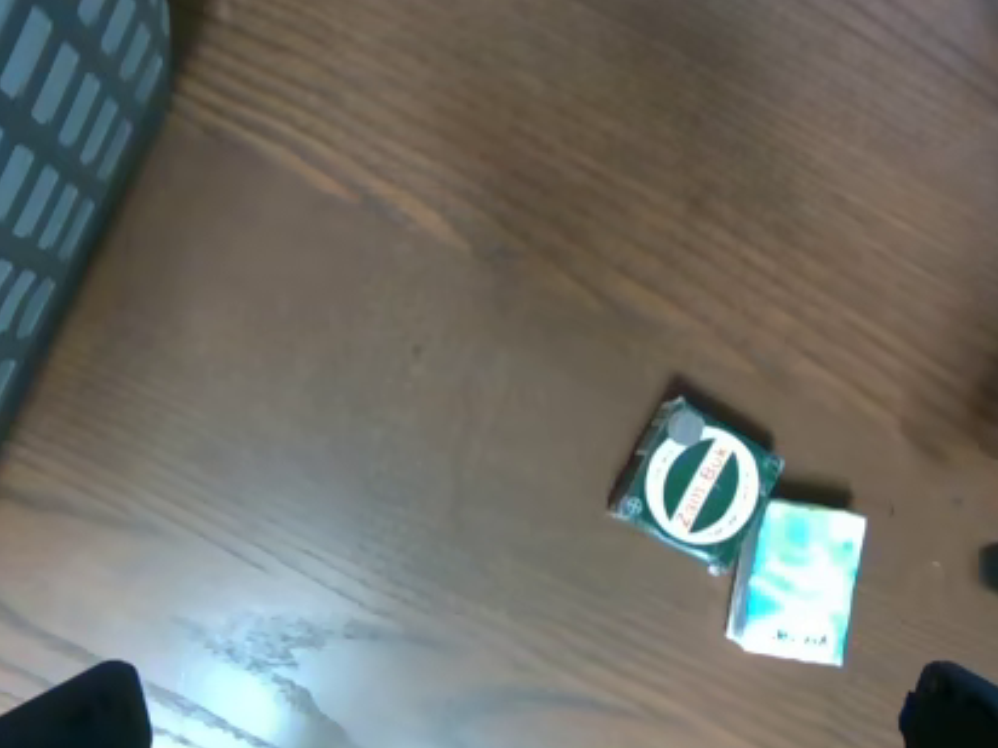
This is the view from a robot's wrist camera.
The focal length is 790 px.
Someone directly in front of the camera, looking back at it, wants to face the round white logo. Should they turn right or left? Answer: left
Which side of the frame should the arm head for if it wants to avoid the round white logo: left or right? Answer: left
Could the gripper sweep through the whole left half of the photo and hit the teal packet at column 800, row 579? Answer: no
